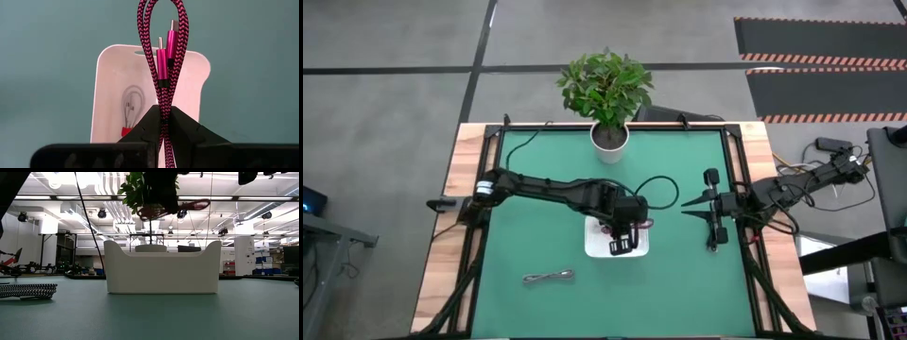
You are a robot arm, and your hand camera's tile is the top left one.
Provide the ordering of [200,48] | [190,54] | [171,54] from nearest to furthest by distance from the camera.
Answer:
[171,54]
[190,54]
[200,48]

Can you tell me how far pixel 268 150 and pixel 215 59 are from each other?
22.7 centimetres

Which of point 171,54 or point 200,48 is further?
point 200,48

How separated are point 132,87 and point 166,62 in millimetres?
135

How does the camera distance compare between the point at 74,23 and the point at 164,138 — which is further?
the point at 74,23

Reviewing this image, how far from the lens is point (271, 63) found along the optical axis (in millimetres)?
250

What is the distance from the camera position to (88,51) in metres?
0.228

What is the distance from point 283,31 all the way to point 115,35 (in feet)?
0.905

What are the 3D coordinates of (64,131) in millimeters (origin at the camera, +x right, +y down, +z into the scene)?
(-127, 68, 222)

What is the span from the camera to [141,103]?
0.218 m

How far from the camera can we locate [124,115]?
0.702 feet

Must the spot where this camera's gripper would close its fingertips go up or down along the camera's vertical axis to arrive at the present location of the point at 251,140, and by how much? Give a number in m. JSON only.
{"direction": "down", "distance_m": 0.070}

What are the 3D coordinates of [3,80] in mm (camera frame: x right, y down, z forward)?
(-213, -7, 216)

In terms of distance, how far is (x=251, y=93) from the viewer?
243 mm

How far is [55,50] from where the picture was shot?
22.3 cm

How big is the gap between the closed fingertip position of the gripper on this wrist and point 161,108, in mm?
18

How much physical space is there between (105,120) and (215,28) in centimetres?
21.8

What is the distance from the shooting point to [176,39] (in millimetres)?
91

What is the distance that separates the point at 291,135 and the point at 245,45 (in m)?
0.166

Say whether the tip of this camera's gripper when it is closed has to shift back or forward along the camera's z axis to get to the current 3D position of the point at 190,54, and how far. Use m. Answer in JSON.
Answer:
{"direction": "forward", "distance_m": 0.078}

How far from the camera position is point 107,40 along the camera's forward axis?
228mm

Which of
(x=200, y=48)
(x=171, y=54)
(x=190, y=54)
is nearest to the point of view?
(x=171, y=54)

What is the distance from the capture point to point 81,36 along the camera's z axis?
8.98 inches

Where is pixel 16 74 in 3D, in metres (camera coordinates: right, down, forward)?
(-0.195, -0.016, 0.218)

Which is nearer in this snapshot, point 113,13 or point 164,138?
point 164,138

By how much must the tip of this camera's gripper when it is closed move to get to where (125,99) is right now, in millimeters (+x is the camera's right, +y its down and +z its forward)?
(-46, 1, 105)

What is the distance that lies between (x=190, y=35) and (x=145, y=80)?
10.0cm
